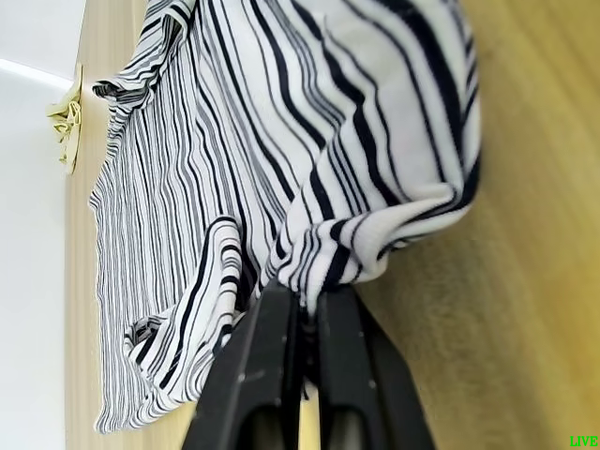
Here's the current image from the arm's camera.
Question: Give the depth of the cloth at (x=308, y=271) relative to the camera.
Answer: 77 millimeters

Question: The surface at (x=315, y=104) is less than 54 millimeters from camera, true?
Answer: no

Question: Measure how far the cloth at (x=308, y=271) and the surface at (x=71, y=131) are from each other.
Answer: 816 millimeters

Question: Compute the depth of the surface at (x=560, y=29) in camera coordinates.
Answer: 76 millimeters

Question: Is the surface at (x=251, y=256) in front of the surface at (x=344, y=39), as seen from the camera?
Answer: no

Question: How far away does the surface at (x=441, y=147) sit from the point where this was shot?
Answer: 82 millimeters

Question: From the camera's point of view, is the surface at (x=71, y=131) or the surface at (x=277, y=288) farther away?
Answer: the surface at (x=71, y=131)

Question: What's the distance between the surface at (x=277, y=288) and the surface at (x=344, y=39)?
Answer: 94 millimeters

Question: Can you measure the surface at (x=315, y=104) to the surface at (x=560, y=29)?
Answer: 81 millimeters

